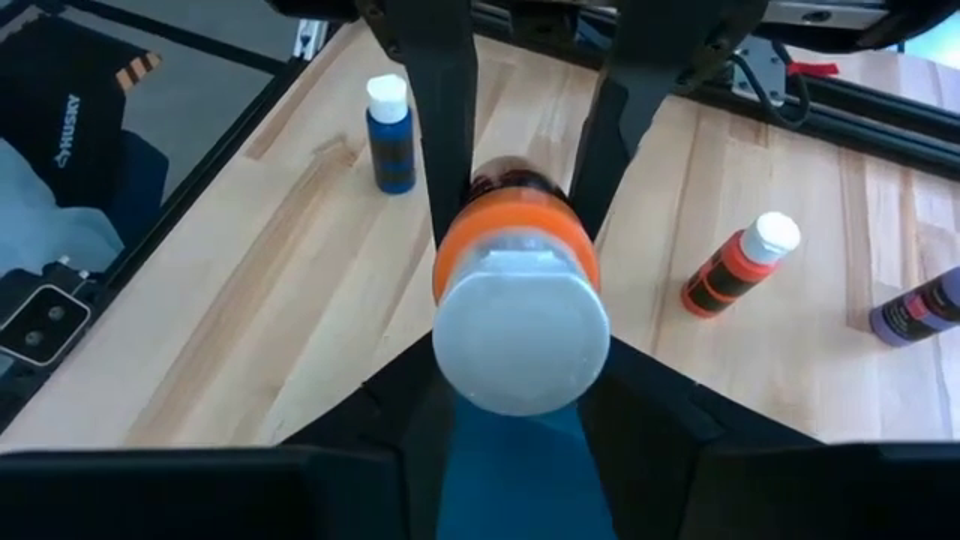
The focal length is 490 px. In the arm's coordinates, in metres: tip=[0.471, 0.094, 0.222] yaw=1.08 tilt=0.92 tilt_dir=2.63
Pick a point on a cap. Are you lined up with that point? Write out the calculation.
Cap: pixel (522, 330)
Where the gripper would land if it went straight down: (525, 349)
Error right in the image ≈ -0.005 m
Error up in the image ≈ -0.012 m (measured parallel to the ground, though from here the point appears above the landing spot)
Image right, in the arm's axes = (cos(yaw), sin(yaw)) = (cos(1.08), sin(1.08)) = (0.471, 0.882)
Image up, in the arm's axes = (-sin(yaw), cos(yaw)) = (-0.882, 0.471)
Move = error right * image right + error up * image up = -0.005 * (0.471, 0.882) + (-0.012) * (-0.882, 0.471) = (0.008, -0.010) m
Target = tip + move = (0.471, 0.094) + (0.008, -0.010) = (0.479, 0.084) m
Length of the move = sqrt(0.008^2 + (-0.010)^2) = 0.013 m
Lined up (within 0.02 m)? 0.013 < 0.02, so yes
